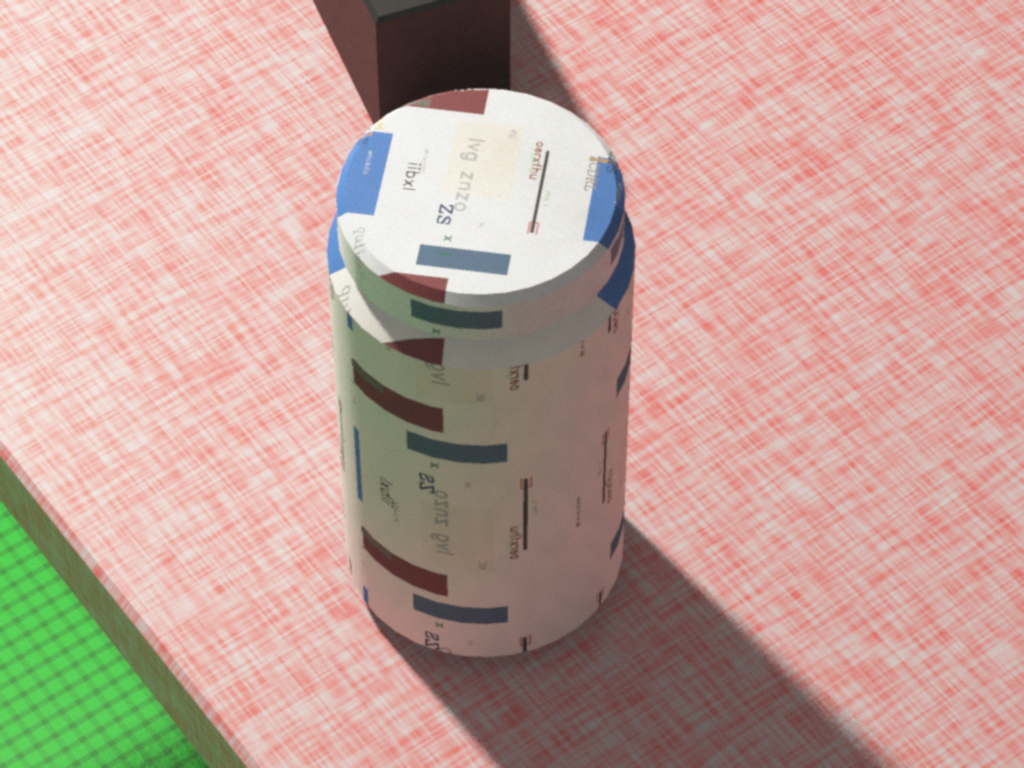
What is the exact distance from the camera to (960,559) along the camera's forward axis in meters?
0.867

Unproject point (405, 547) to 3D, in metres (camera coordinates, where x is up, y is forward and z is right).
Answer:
(-0.038, 0.815, -0.025)

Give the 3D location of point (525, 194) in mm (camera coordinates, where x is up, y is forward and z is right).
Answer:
(41, 758, 3)

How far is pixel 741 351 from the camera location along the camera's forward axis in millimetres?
908

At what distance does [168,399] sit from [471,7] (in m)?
0.133

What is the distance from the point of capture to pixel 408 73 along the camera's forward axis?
93.6 cm

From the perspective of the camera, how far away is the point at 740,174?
0.946 metres

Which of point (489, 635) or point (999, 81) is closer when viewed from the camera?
point (489, 635)

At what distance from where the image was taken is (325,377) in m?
0.903

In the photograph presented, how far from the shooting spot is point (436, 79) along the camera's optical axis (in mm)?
942

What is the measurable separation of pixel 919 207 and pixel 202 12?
8.29 inches

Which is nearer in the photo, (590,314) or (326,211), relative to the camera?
(590,314)

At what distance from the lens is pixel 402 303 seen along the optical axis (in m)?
0.748

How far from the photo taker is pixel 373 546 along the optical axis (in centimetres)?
82.6

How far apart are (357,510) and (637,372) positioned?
111mm

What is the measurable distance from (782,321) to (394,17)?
0.130m

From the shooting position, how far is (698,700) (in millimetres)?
841

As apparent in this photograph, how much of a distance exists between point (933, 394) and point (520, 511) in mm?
150

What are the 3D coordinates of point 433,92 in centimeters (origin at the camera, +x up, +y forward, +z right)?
(7.9, 94.5, -2.1)

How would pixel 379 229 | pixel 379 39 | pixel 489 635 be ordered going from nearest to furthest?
pixel 379 229 → pixel 489 635 → pixel 379 39

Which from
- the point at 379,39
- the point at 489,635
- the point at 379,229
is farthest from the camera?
the point at 379,39

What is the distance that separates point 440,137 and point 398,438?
69mm

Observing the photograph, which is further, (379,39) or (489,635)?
(379,39)
